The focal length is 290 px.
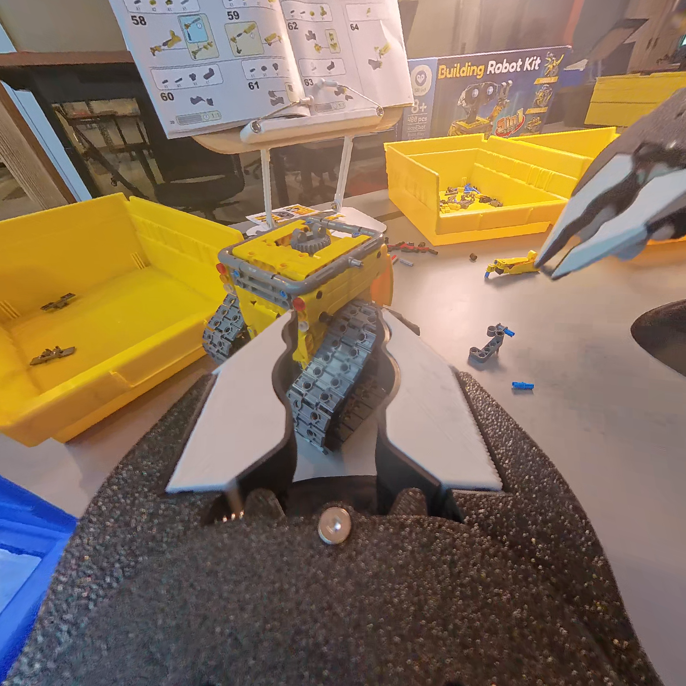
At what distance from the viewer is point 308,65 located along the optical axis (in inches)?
14.60

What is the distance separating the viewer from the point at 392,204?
609 mm

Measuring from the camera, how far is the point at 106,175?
3.091 metres

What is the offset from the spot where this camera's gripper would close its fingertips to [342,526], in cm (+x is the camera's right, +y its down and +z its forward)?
(0.0, 4.8, -10.0)

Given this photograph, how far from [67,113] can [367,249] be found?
4.479 meters

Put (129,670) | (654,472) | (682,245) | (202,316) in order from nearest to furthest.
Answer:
(129,670) < (654,472) < (202,316) < (682,245)

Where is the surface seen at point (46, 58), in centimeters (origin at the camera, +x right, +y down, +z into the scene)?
(-104.9, -100.6, 101.9)

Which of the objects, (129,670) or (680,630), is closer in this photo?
(129,670)

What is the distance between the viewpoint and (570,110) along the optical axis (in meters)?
0.837

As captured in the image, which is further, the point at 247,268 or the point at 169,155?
the point at 169,155

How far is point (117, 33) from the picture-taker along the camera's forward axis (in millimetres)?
2439

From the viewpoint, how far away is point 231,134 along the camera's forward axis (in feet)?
1.148

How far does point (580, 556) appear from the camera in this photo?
0.169 ft

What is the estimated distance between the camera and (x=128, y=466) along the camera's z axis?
66mm

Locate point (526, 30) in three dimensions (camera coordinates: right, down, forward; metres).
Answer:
(0.350, -0.598, 0.551)

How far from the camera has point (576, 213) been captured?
0.827 ft

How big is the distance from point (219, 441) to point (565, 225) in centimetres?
31.9

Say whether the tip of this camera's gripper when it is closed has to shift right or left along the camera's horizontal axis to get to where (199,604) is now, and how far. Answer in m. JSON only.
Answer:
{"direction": "left", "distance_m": 0.021}

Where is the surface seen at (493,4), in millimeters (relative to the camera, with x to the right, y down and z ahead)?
(283, -636, 540)

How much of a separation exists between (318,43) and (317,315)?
16.55 inches

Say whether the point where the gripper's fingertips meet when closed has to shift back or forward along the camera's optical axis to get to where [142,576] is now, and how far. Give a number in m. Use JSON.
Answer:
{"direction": "back", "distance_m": 0.107}

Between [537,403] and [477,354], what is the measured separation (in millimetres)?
59

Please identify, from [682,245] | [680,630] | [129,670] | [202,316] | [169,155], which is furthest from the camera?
[169,155]

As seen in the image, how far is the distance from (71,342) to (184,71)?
320 millimetres

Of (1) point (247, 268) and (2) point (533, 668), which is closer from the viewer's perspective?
(2) point (533, 668)

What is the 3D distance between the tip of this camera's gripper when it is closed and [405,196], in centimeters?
46.9

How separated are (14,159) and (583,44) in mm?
2637
